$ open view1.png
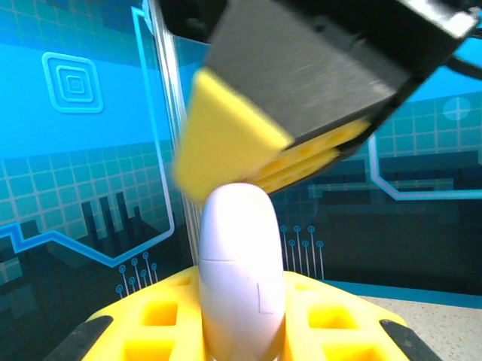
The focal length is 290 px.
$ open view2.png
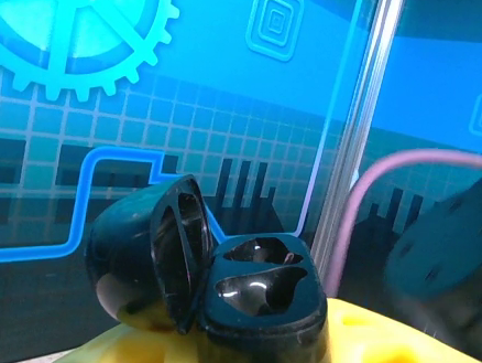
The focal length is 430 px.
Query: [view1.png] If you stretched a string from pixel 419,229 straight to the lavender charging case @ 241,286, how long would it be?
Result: The distance of pixel 419,229 from the lavender charging case @ 241,286 is about 68.5cm.
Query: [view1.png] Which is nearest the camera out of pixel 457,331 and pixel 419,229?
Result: Pixel 457,331 and pixel 419,229 differ in depth, and the closer of them is pixel 457,331.
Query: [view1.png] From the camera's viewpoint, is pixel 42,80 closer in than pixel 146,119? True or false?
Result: True.
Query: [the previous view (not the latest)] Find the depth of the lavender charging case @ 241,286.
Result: The range from the camera to the lavender charging case @ 241,286 is 6.1cm.
